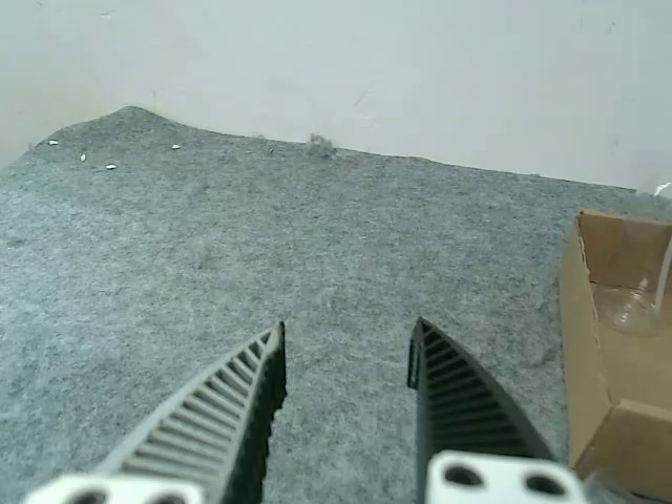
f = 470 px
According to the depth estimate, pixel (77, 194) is 46.4 centimetres from the camera.
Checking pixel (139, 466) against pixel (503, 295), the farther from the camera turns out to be pixel (503, 295).
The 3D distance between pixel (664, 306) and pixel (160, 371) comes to 35.8 centimetres.
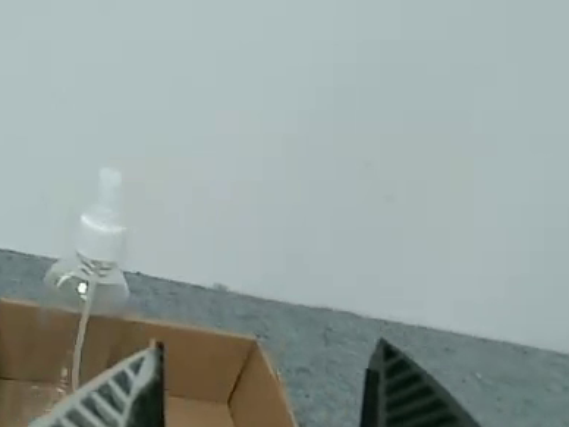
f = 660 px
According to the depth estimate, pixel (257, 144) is 58.3 centimetres from the camera.
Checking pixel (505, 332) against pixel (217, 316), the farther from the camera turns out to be pixel (505, 332).
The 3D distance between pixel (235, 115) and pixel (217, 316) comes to 18.3 centimetres.
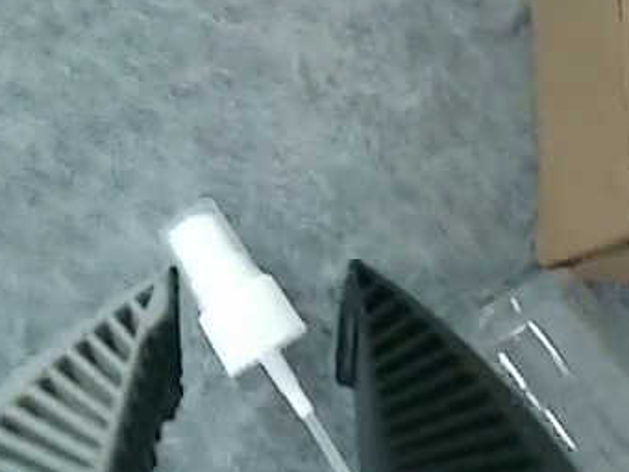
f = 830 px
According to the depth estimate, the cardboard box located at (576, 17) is 21.5 centimetres from the camera.
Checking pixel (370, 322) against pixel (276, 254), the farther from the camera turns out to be pixel (276, 254).
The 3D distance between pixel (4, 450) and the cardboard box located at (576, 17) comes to 17.8 centimetres.
